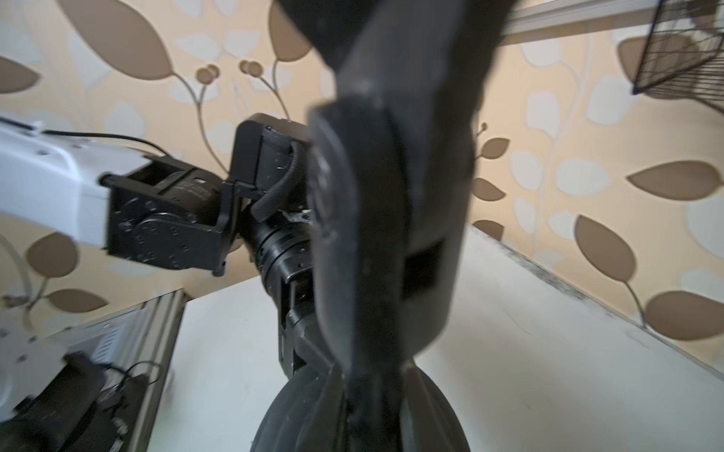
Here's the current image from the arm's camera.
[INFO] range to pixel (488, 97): 0.53 m
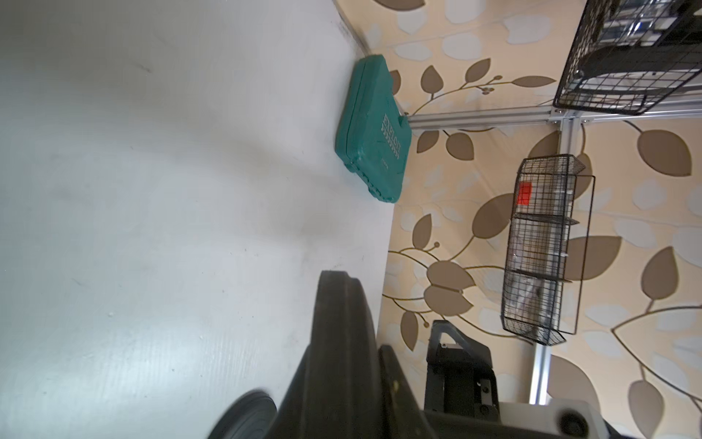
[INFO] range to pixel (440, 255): 0.75 m
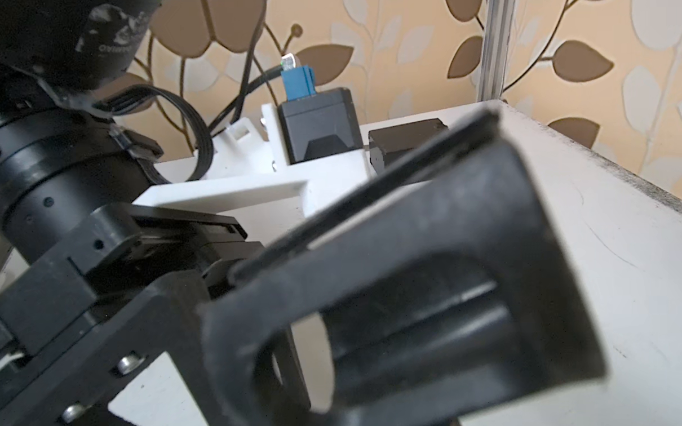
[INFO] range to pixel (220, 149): 0.17 m
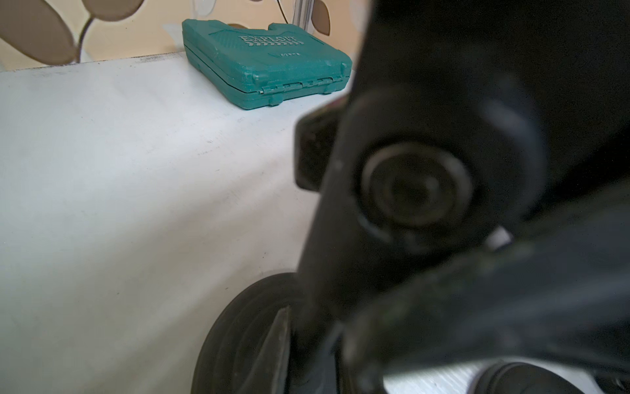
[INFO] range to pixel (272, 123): 0.31 m
